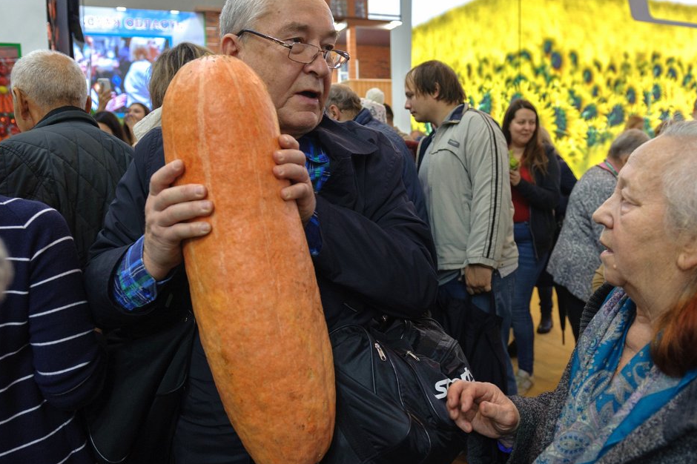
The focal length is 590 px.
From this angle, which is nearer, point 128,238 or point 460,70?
point 128,238

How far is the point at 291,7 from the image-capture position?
4.09 ft

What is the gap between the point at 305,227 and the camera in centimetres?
112

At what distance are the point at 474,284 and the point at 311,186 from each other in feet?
6.86

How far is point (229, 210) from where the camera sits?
0.92 m

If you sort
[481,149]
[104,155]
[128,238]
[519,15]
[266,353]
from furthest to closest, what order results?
[519,15] > [481,149] > [104,155] > [128,238] > [266,353]

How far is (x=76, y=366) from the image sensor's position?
3.94 ft

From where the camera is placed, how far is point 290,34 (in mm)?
1253

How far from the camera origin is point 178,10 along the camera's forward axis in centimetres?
1004

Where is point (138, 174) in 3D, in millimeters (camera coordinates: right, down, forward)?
(-442, -122, 1269)

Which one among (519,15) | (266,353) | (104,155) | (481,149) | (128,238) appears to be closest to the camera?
(266,353)

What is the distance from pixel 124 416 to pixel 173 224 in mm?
550

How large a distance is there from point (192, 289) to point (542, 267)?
3249mm

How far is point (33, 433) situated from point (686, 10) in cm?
945

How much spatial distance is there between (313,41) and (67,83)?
1424 millimetres

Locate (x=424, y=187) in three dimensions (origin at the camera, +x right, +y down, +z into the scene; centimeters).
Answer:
(41, -24, 314)

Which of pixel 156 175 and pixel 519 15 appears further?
pixel 519 15

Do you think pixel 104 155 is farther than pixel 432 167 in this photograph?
No

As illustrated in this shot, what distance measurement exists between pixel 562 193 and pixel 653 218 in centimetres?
385

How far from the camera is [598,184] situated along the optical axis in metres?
3.10

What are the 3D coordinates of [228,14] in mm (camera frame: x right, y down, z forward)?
(-270, -493, 1340)

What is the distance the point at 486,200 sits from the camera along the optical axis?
9.50ft

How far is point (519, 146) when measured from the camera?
403cm
